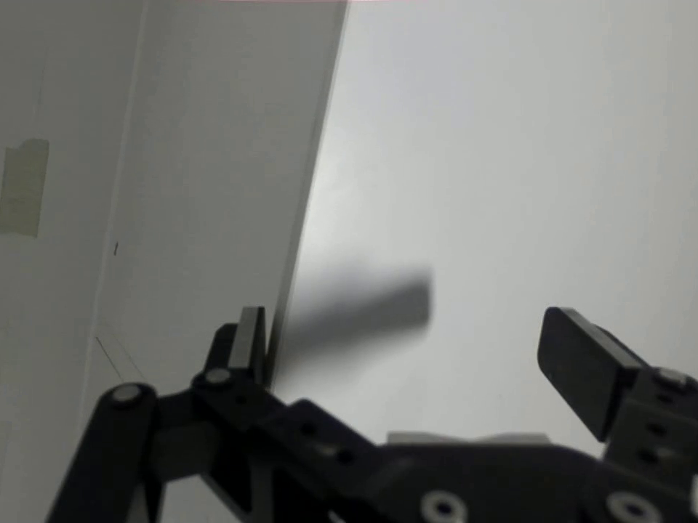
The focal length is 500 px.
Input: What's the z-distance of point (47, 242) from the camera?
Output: Looks like 356mm.
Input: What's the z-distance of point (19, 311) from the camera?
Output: Looks like 353mm.
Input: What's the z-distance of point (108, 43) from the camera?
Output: Looks like 356mm.
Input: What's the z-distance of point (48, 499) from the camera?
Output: Looks like 398mm.
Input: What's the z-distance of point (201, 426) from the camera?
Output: Looks like 106mm.
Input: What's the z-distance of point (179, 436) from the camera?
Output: Looks like 104mm.
